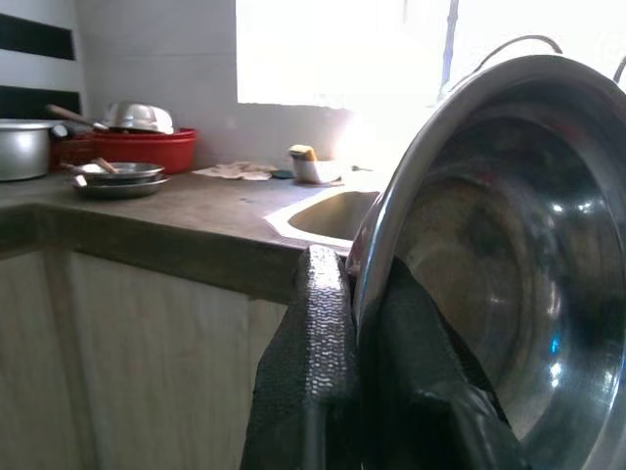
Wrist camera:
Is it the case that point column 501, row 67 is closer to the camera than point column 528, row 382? Yes.
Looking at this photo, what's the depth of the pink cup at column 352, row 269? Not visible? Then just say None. None
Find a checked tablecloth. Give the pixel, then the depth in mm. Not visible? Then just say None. None
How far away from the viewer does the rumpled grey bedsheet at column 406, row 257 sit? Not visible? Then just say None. None
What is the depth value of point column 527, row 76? 96 mm.
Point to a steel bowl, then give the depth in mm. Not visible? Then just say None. column 499, row 284, 156 mm
